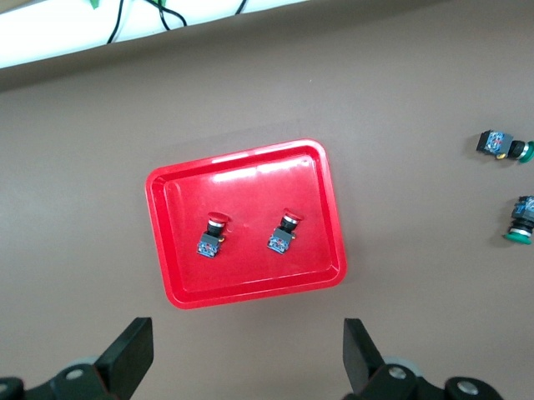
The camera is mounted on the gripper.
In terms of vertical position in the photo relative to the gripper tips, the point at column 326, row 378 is further down.
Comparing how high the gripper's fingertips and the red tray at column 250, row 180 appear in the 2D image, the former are lower.
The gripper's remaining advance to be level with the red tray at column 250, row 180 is 0.44 meters.
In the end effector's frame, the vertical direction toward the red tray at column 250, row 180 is up.
